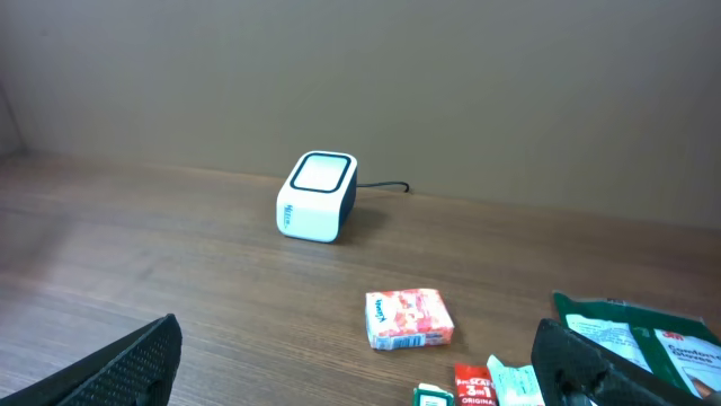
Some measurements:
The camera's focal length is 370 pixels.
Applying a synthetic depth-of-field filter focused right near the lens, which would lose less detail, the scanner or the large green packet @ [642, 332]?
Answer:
The large green packet
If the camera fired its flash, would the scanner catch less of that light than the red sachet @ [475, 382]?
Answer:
Yes
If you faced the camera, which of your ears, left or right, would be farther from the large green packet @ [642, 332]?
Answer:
Right
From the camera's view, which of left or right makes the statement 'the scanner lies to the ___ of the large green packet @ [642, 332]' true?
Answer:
Left
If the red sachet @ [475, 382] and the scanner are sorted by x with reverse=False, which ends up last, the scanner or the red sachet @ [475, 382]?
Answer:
The red sachet
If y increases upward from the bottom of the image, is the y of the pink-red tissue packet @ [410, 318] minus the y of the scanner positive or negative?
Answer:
Negative
